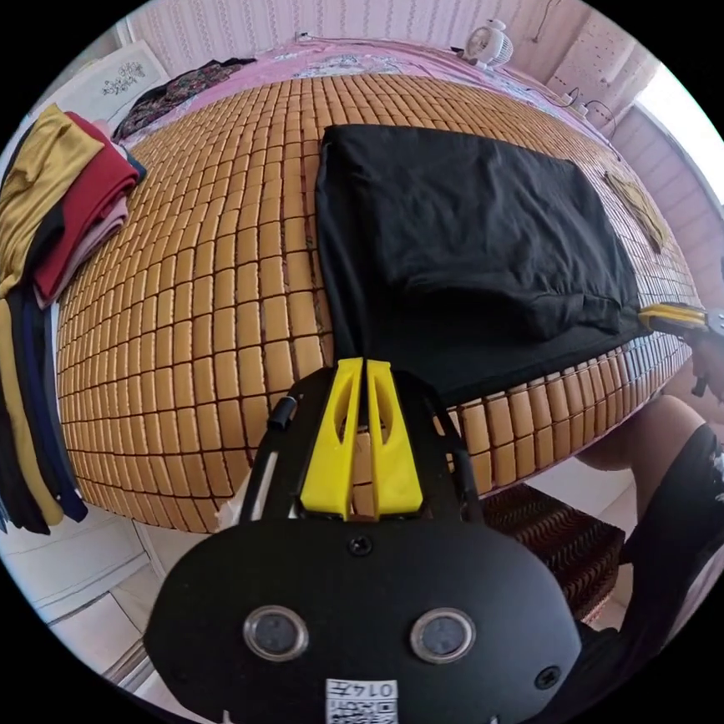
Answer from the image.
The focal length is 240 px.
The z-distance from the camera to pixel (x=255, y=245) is 0.203 m.
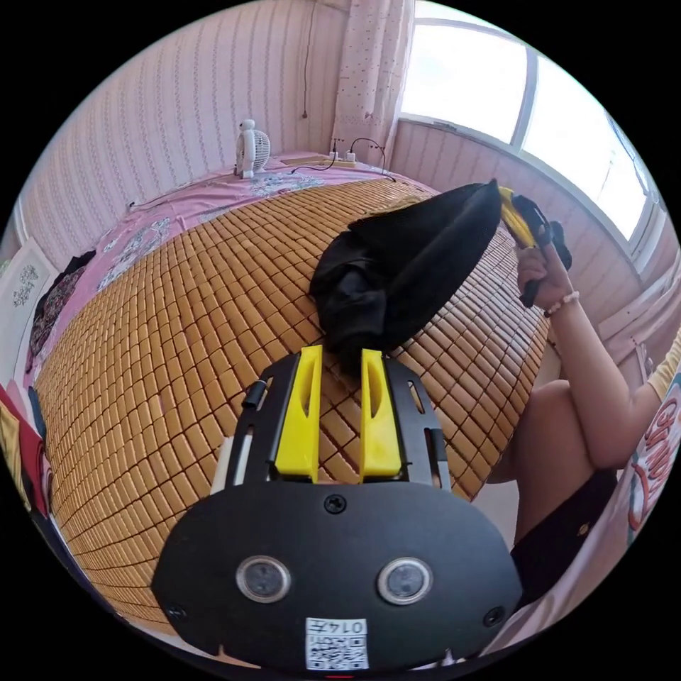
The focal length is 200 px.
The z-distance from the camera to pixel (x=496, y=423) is 0.228 m.
